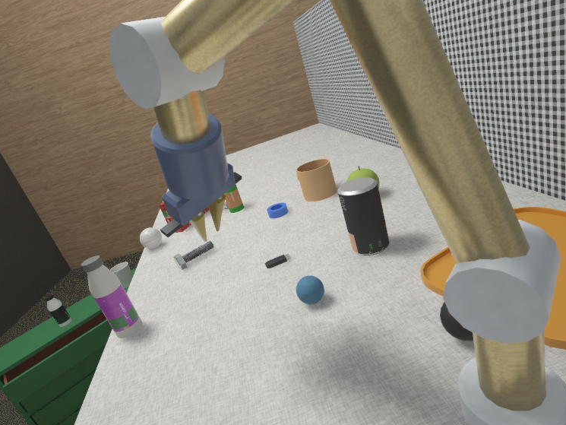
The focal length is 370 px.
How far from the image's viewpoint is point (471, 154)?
234mm

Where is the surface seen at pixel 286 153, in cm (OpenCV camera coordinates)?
(1.1, -24.2, 152.0)

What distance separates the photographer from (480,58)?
68.3 cm

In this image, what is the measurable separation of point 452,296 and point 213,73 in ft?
0.86

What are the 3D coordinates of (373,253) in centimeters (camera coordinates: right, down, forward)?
(15.4, 7.0, 62.6)

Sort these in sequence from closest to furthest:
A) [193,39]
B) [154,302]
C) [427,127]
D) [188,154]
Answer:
[427,127], [193,39], [188,154], [154,302]

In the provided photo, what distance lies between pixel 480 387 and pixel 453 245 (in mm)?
149

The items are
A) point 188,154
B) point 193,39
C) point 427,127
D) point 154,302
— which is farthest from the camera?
point 154,302

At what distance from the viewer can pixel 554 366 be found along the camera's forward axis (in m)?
0.36

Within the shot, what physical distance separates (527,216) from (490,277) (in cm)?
43.9

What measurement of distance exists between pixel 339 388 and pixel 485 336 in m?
0.19

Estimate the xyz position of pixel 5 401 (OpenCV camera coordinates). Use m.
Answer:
(-1.610, 1.093, 2.080)

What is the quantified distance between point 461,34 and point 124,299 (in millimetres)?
786

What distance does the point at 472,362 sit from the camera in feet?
1.14

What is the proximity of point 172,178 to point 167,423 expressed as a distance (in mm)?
292

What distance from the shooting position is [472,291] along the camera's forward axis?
0.26 metres

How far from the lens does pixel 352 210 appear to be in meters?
0.60

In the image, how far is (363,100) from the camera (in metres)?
1.27

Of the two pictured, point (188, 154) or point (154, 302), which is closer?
point (188, 154)

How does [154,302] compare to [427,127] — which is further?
[154,302]

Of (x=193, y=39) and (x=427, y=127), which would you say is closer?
(x=427, y=127)

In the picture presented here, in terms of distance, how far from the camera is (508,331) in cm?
25.3

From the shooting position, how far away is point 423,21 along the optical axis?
22.2cm
